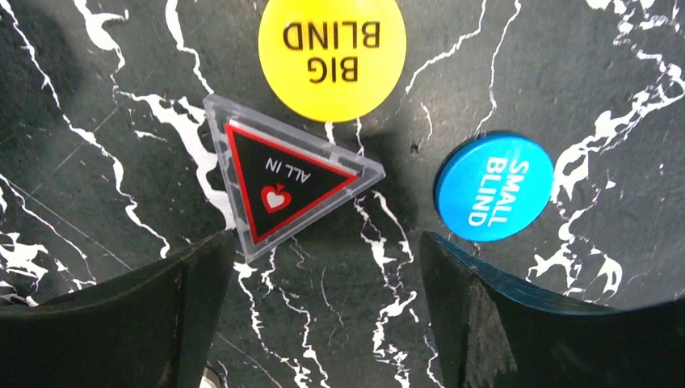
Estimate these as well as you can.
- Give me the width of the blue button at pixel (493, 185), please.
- 49 millimetres
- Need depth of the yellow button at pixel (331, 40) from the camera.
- 118 millimetres
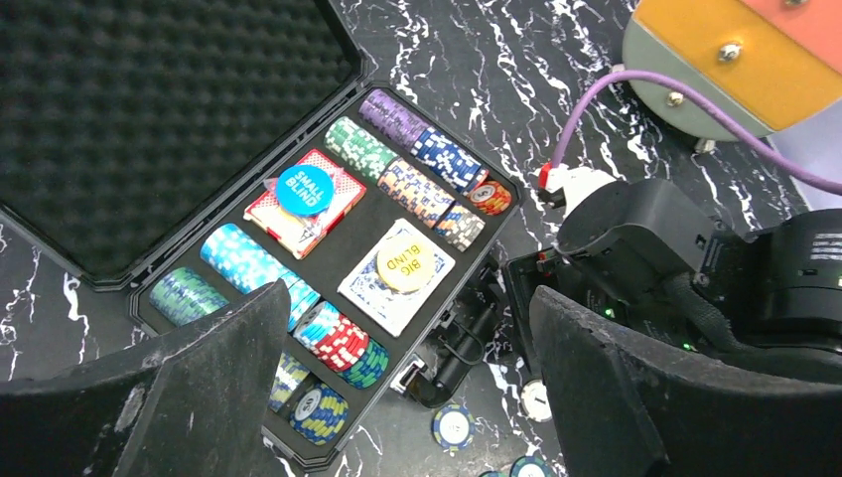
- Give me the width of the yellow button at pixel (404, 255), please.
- 50 millimetres
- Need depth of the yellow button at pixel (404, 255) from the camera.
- 372 millimetres
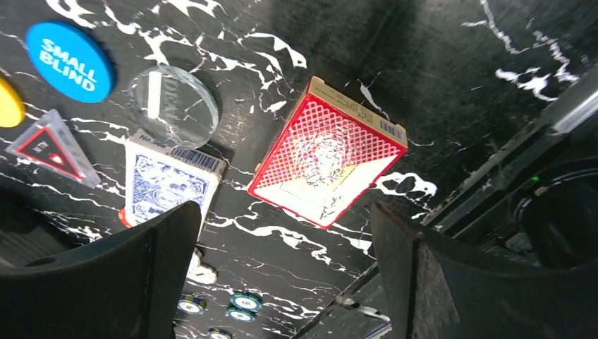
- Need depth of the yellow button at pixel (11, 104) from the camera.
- 216 millimetres
